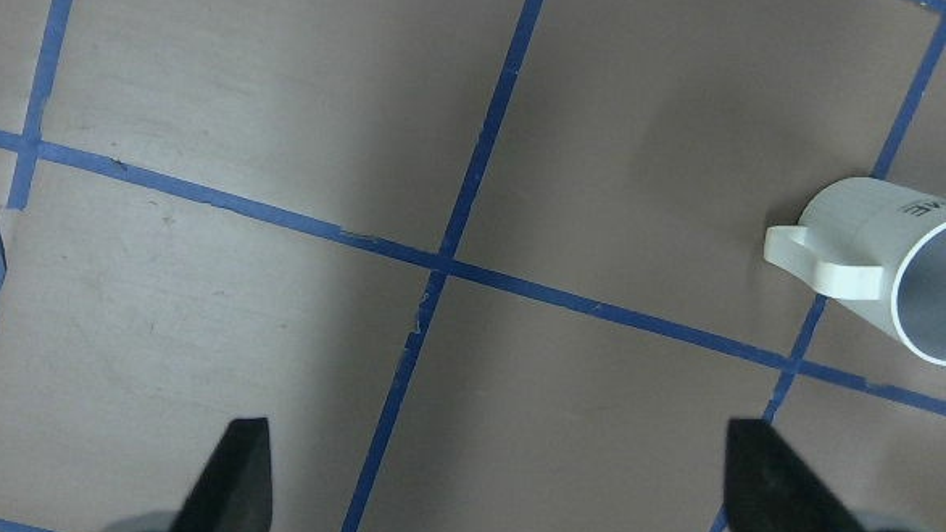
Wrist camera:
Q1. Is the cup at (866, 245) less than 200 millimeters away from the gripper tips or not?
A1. no

